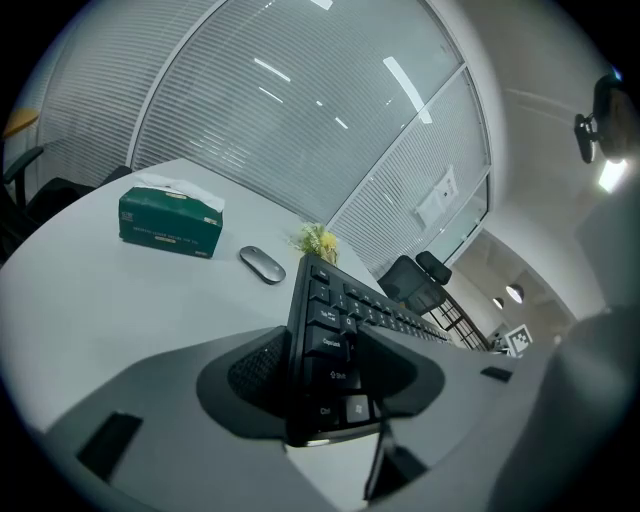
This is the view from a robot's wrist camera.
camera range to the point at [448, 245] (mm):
1547
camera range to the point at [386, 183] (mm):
805
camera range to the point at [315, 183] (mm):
699
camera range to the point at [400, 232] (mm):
1111
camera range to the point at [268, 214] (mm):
531
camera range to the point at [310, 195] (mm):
731
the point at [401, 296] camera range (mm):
1091
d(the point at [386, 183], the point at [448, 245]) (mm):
1435
